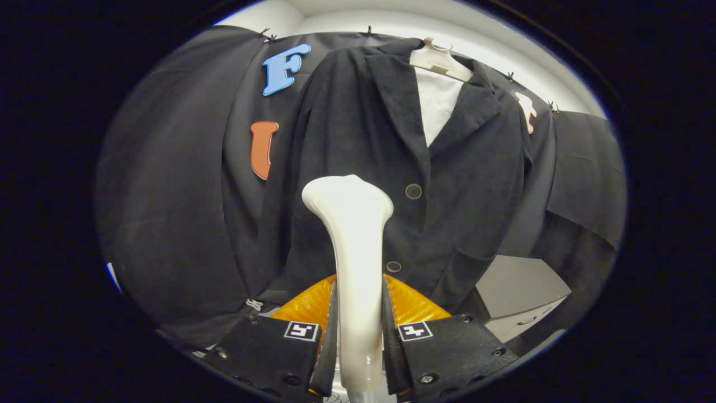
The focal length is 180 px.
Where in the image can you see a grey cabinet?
(520, 296)

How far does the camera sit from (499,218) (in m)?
0.220

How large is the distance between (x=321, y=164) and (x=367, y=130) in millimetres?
74

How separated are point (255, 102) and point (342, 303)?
34.85 inches

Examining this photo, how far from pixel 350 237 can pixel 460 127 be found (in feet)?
0.675

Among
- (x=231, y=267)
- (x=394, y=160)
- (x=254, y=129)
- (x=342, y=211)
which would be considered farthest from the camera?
(x=231, y=267)

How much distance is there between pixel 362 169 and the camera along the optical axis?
0.212 meters

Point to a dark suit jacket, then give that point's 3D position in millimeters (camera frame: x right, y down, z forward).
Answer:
[358,140], at (-6, -88, 205)

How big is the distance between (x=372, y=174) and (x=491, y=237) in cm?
21.4

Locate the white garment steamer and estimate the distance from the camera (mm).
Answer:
(352,234), 131 mm

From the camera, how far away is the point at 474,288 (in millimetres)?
291

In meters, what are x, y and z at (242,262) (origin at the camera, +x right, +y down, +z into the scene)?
(-0.686, 0.384, 0.800)

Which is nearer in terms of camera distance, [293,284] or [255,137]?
[293,284]

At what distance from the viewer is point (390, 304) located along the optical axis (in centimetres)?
9.3

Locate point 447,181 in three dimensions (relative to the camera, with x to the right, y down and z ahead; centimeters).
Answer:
(11.0, -3.3, 21.5)

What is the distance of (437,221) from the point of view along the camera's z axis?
0.732ft

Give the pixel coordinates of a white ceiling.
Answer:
(391, 17)

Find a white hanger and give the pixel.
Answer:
(439, 61)

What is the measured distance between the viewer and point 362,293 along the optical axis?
106 mm

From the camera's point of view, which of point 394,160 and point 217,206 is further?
point 217,206

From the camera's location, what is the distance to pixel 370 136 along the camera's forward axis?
0.206 m

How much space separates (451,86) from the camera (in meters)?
0.186
